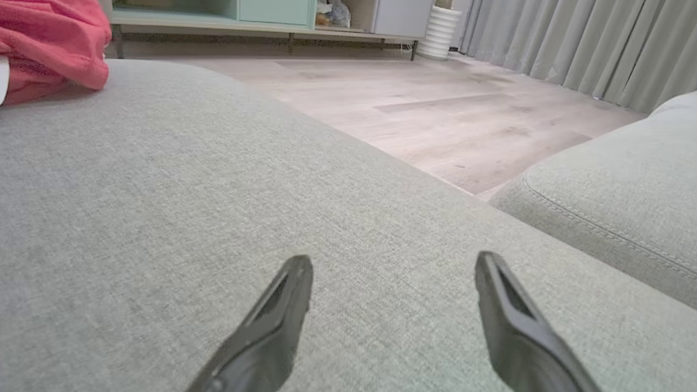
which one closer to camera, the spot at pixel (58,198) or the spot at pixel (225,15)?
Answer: the spot at pixel (58,198)
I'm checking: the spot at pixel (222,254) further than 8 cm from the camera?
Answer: yes
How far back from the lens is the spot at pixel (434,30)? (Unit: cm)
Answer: 310.9 cm
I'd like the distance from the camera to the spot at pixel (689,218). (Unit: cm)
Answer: 35.0 cm
